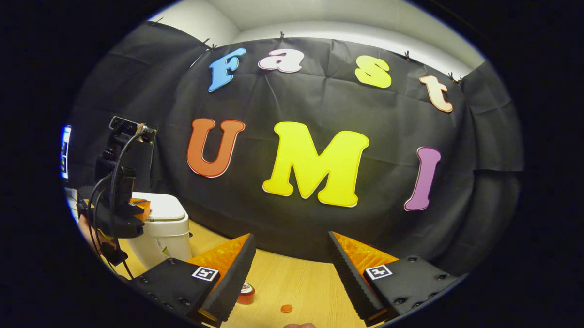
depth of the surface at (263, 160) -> 58.3 centimeters or so.
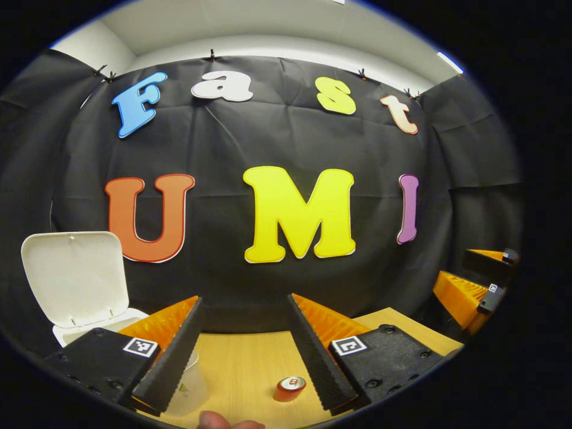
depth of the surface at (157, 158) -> 47.7 centimeters or so.
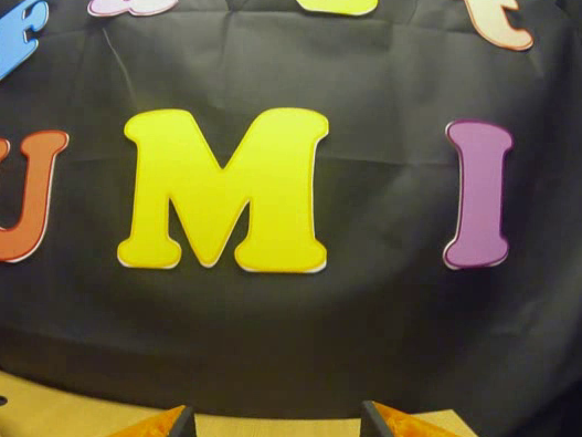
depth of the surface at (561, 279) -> 57.3 centimeters or so.
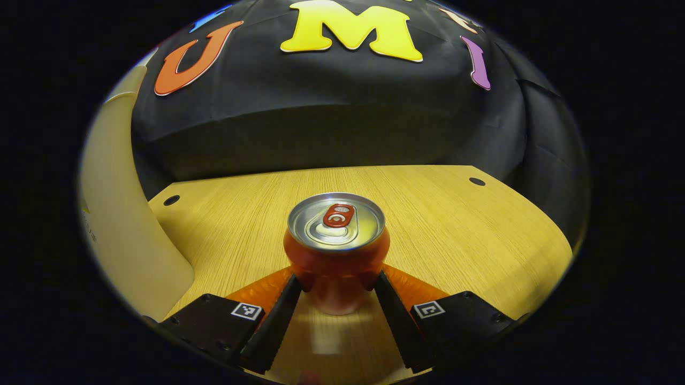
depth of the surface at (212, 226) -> 22.5 centimeters or so.
